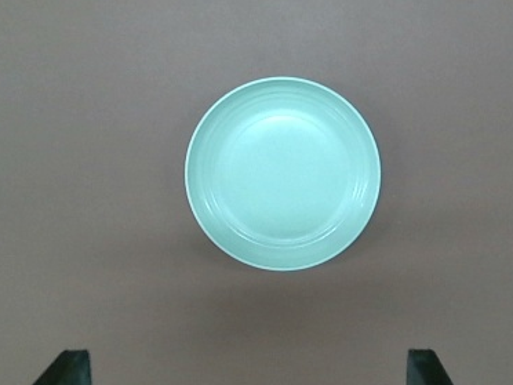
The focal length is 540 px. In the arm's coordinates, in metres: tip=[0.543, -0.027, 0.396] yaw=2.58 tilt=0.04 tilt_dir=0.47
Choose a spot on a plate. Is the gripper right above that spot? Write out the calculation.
Plate: at (282, 163)
Going straight down, the gripper lands at: (282, 172)
Gap right in the picture ≈ 0.000 m
Gap up in the picture ≈ 0.009 m
Picture right, in the arm's axes = (cos(yaw), sin(yaw)) = (cos(2.58), sin(2.58)) = (-0.846, 0.533)
Picture up, in the arm's axes = (-sin(yaw), cos(yaw)) = (-0.533, -0.846)
Move = gap right × picture right + gap up × picture up = 0.000 × (-0.846, 0.533) + 0.009 × (-0.533, -0.846) = (-0.005, -0.008) m
New position = tip + move = (0.543, -0.027) + (-0.005, -0.008) = (0.538, -0.035) m
Distance to move = √((-0.005)² + (-0.008)²) = 0.009 m
Lined up (within 0.02 m)? 0.009 < 0.02, so yes
